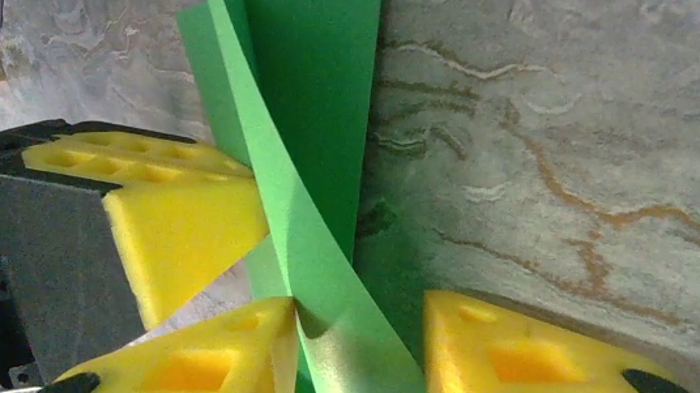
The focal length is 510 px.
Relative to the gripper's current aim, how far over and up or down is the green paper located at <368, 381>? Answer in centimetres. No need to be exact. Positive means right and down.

[0, 2]

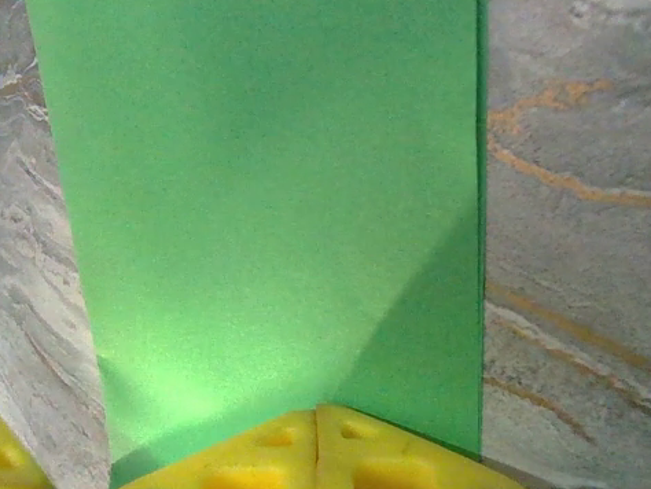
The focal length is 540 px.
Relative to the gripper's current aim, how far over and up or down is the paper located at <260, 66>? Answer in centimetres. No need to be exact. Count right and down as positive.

[-1, -6]

